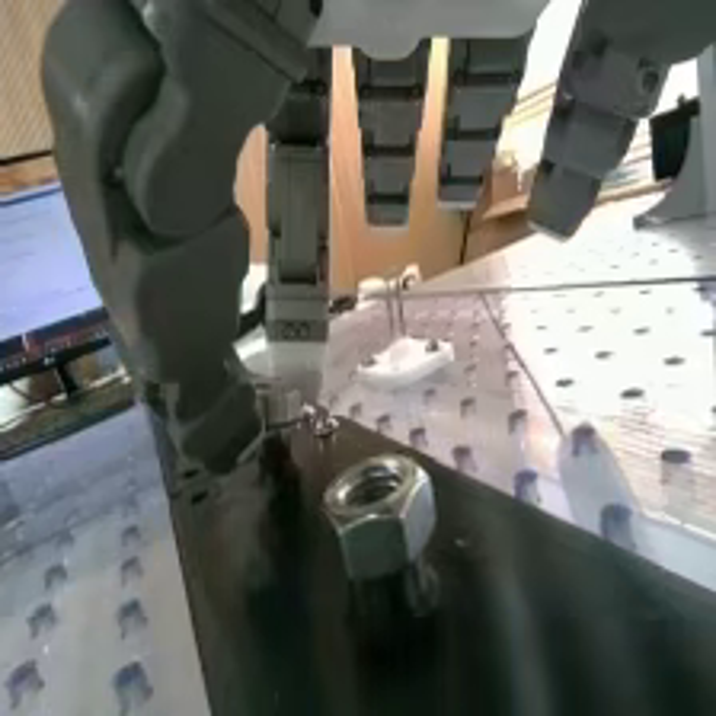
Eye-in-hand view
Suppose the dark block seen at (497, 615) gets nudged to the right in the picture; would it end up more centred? No
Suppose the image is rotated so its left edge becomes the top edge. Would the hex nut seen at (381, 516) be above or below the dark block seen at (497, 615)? Above
